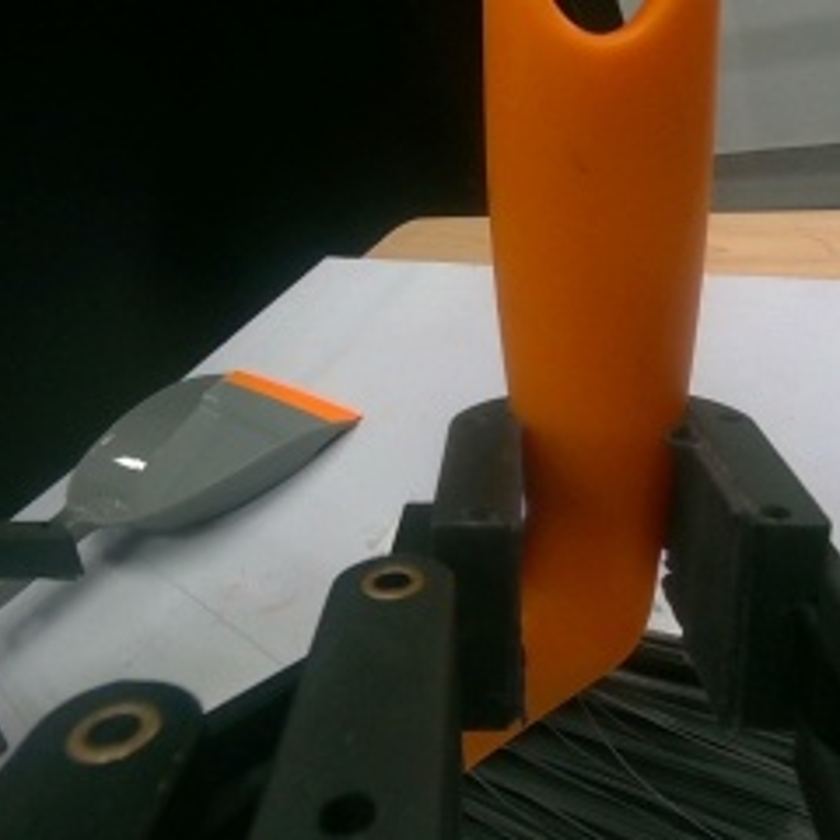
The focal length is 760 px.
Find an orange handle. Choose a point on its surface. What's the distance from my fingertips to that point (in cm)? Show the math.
Where the fingertips would meet: at (587, 463), depth ≈ 11.2 cm
Orange handle: at (596, 96), depth ≈ 7.7 cm
Forward = object depth - fingertip depth = 7.7 - 11.2 = -3.5 cm
Right of the fingertips ≈ -0.2 cm
Down from the fingertips ≈ -3.9 cm
Distance = sqrt(forward^2 + right^2 + down^2) = sqrt((-3.5)^2 + (-0.2)^2 + (-3.9)^2) = 5.2 cm
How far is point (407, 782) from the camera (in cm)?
4.8
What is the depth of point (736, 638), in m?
0.078
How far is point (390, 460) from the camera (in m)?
0.427
